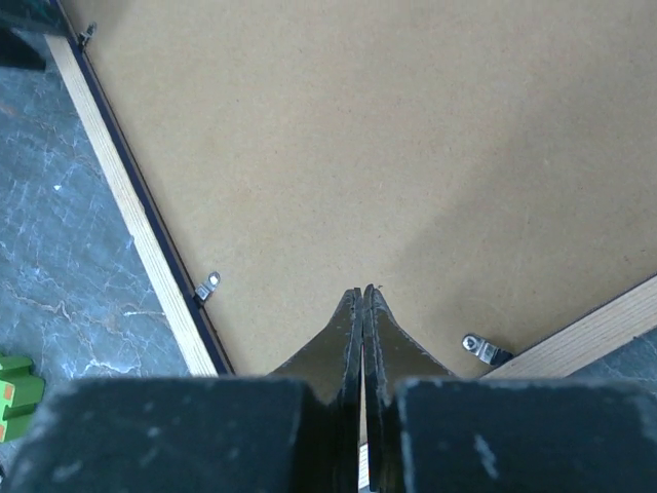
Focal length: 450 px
In terms of depth, which comes first from the camera: the spot at pixel x=7, y=280 or the spot at pixel x=654, y=121?
the spot at pixel x=654, y=121
In terms of depth, which comes first from the camera: the spot at pixel x=600, y=473 or the spot at pixel x=457, y=172?
the spot at pixel x=600, y=473
In terms of depth, which comes first from the camera: the spot at pixel x=460, y=55 or the spot at pixel x=600, y=333?
the spot at pixel x=600, y=333
What distance is there between the spot at pixel x=459, y=109 and the spot at pixel x=654, y=121? Give it in centimeters. Say it as you would aloud.
eight centimetres
I want to know how far the spot at pixel x=459, y=109 is from the camera. Give it in centimeters. Say it as you would aloud.
twenty centimetres
Could you tell me how far apart the spot at pixel x=600, y=333 and the spot at pixel x=600, y=473 really are? Give it in centimeters. Say it as you would aloud.
sixteen centimetres
